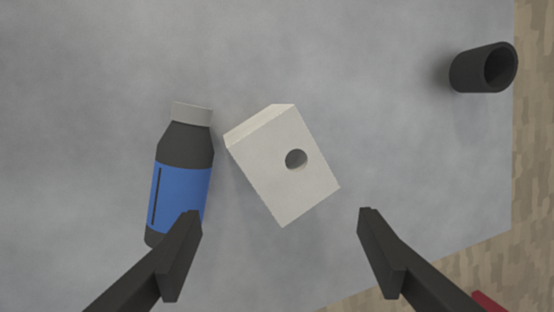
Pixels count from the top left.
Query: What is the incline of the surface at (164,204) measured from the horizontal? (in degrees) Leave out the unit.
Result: 21
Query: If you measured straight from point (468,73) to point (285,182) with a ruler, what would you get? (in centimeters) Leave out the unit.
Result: 22
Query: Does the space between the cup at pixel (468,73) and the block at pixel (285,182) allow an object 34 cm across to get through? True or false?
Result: false
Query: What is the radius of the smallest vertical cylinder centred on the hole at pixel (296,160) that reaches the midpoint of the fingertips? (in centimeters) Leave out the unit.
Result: 3
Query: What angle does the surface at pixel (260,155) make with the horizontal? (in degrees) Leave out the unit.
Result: 0
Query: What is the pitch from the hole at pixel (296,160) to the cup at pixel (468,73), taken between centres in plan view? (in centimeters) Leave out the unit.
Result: 23
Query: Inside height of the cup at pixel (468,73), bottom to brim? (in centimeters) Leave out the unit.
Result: 3
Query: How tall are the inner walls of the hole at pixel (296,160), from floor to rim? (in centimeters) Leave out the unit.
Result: 2
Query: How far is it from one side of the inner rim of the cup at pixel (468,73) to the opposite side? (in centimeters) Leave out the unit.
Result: 4
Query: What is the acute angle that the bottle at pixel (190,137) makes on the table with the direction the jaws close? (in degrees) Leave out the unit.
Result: 77
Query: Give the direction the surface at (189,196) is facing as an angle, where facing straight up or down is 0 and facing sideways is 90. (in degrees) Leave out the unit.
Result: 23
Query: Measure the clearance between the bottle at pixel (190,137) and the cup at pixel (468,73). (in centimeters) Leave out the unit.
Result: 25
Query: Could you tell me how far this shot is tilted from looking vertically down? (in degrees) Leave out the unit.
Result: 18
